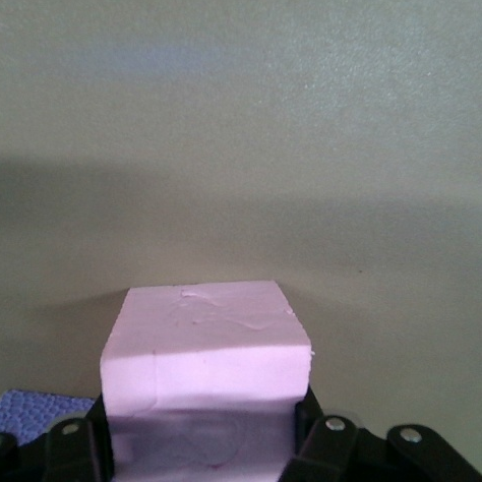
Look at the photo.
(1) Vertically, in the tool's frame, how far is it from the tool tip's line to the pink block located at (x=205, y=362)?
Solution: 0.034m up in the wrist view.
